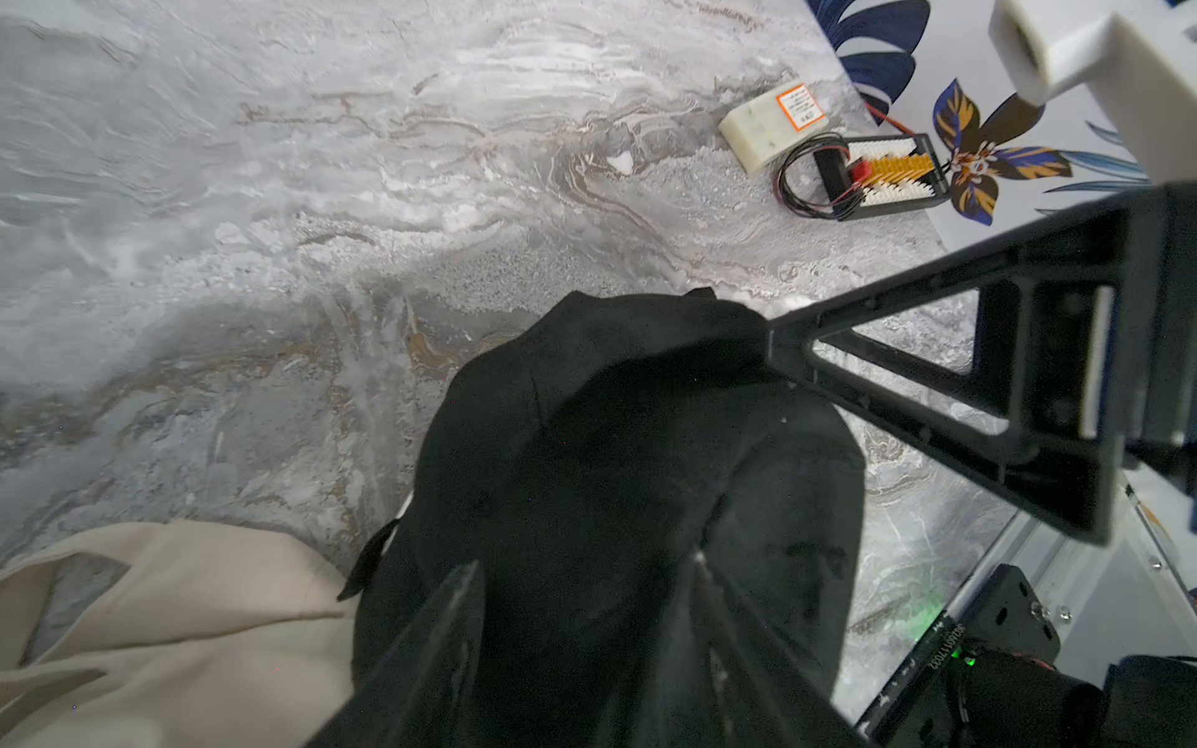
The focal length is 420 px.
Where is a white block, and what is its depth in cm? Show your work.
Position in the image: (767, 126)
Endpoints: (758, 97), (788, 149)
Size in the image = sqrt((788 - 758)^2 + (149 - 97)^2) = 60 px
True size: about 4.8 cm
Depth = focal length * true size / size in the image = 420 * 4.8 / 60 = 33.6 cm
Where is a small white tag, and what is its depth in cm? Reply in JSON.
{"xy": [800, 105], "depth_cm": 36.6}
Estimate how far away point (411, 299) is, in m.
0.249
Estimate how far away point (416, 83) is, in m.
0.279
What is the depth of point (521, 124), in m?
0.297
